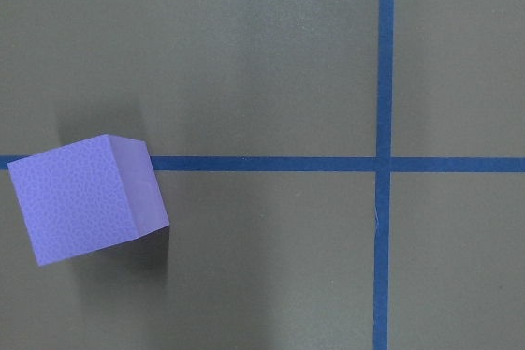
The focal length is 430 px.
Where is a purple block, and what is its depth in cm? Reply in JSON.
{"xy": [89, 196], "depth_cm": 23.3}
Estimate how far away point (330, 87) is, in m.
0.299
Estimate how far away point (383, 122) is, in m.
0.299
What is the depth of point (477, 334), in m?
0.302
